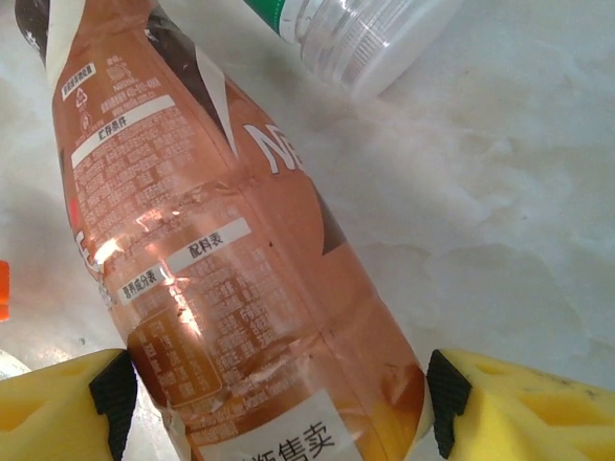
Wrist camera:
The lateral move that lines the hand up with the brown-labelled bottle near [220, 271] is 1.2 centimetres to the left.
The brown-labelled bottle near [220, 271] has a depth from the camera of 7.8 centimetres.
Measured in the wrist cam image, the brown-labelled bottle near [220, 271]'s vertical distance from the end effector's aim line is 2.9 centimetres up.
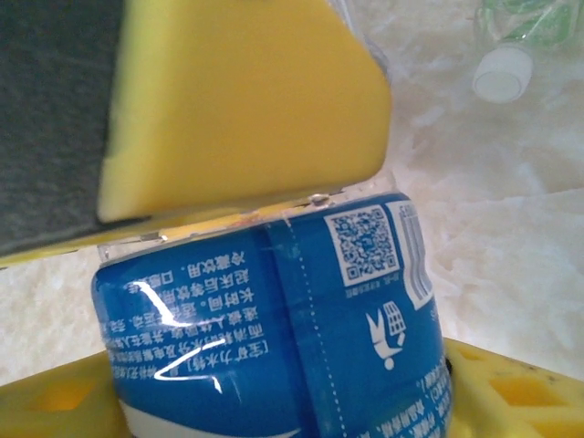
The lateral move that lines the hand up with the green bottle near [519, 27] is 17.4 centimetres to the right.
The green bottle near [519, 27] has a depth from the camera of 27.1 centimetres.
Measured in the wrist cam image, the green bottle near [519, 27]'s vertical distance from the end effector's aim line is 8.9 centimetres up.
